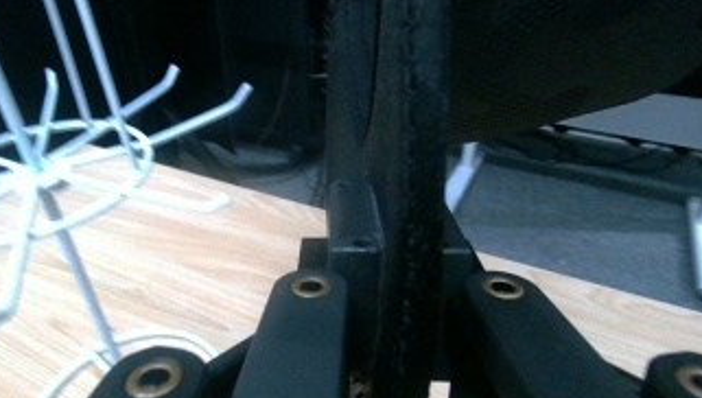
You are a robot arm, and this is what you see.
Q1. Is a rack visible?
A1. Yes

